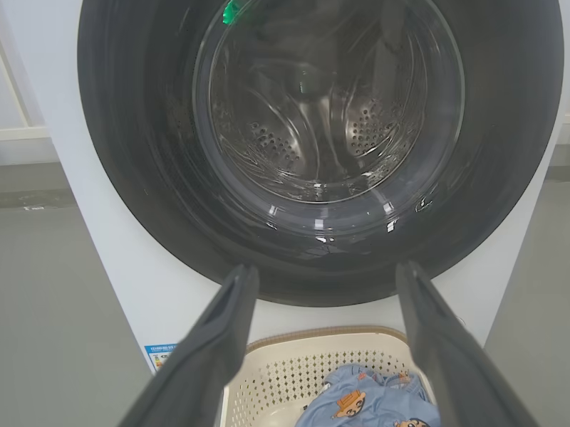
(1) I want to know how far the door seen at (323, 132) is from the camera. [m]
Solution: Close to 0.437 m.
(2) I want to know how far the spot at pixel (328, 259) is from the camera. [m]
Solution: Close to 0.446 m.
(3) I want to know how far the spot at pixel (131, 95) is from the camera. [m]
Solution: Close to 0.347 m.
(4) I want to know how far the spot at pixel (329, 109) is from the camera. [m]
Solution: Close to 0.422 m.
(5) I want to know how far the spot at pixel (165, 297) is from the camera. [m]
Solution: Close to 0.502 m.
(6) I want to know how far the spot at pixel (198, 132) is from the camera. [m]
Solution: Close to 0.396 m.
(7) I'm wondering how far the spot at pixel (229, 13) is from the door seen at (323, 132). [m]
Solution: approx 0.166 m
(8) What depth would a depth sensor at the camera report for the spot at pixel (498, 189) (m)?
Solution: It's 0.378 m away.
